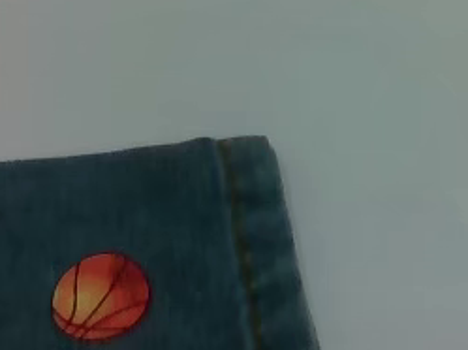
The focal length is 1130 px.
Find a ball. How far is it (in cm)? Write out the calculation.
Position in the image: (102, 296)
Edges: (55, 320), (146, 275)
Apparent size = √((146 - 55)² + (320 - 275)²) = 102 px
True size ≈ 2.8 cm
Depth = focal length · true size / apparent size = 1130 · 2.8 / 102 = 31.0 cm
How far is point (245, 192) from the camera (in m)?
0.349
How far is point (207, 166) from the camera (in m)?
0.356
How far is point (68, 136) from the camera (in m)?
0.367
